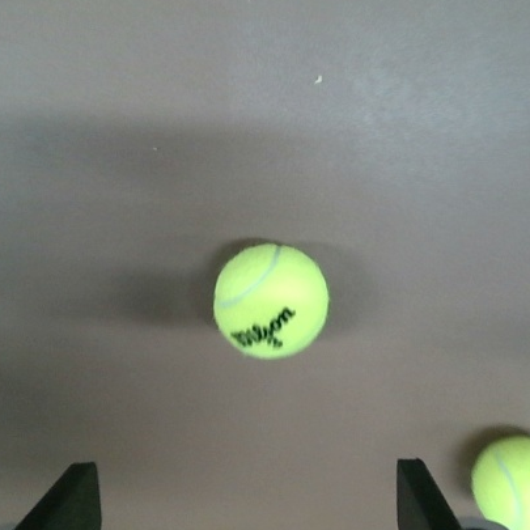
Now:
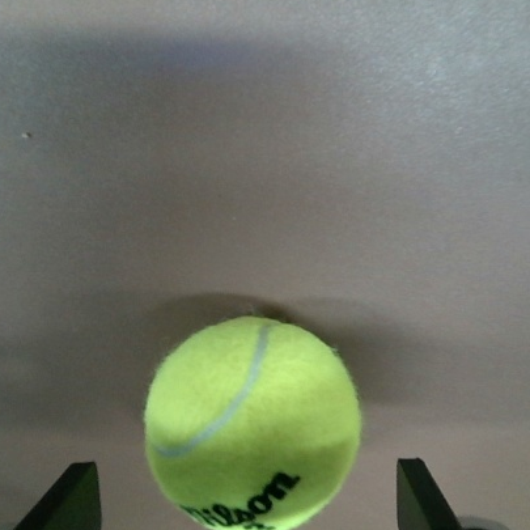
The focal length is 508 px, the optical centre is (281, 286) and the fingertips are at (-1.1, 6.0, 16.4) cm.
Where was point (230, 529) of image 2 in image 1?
[257, 346]
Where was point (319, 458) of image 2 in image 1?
[306, 306]
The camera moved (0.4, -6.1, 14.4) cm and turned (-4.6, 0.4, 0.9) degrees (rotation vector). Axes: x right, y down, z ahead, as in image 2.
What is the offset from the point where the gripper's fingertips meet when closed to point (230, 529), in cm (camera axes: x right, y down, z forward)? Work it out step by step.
Same point in image 1: (257, 346)
Lens distortion: small
Corrected for the turn = (257, 346) rotated by (4.6, -0.4, -0.9) degrees = (254, 305)
Parallax in y = 305 - 529 = -224 px
Pixels from centre = 305 - 286 = 19 px
Depth = (focal length * move down - pixels from centre * move ahead) / parallax = (508 * (-6.1) - 19 * 14.4) / (-224) = (-3098.8 - 273.6) / (-224) = -3372.4 / (-224) = 15.1 cm
Right of the camera = (x - centre x) * depth / focal length = (230 - 281) * 15.1 / 508 = -1.5 cm
Down from the camera = (y - centre y) * depth / focal length = (529 - 286) * 15.1 / 508 = 7.2 cm
From the fingertips = (right, down, depth) - fingertips = (-1.5, 7.2, 15.1) - (-1.1, 6.0, 16.4) = (-0.4, 1.2, -1.3) cm
Between the fingers? maybe
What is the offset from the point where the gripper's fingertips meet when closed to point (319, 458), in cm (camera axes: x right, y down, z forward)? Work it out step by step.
Same point in image 1: (306, 306)
Lens distortion: small
Corrected for the turn = (306, 306) rotated by (4.6, -0.4, -0.9) degrees = (302, 265)
Parallax in y = 265 - 458 = -193 px
Pixels from centre = 265 - 286 = -21 px
Depth = (focal length * move down - pixels from centre * move ahead) / parallax = (508 * (-6.1) - (-21) * 14.4) / (-193) = (-3098.8 - (-302.4)) / (-193) = -2796.4 / (-193) = 14.5 cm
Right of the camera = (x - centre x) * depth / focal length = (319 - 281) * 14.5 / 508 = 1.1 cm
Down from the camera = (y - centre y) * depth / focal length = (458 - 286) * 14.5 / 508 = 4.9 cm
From the fingertips = (right, down, depth) - fingertips = (1.1, 4.9, 14.5) - (-1.1, 6.0, 16.4) = (2.2, -1.1, -1.9) cm
Between the fingers? maybe
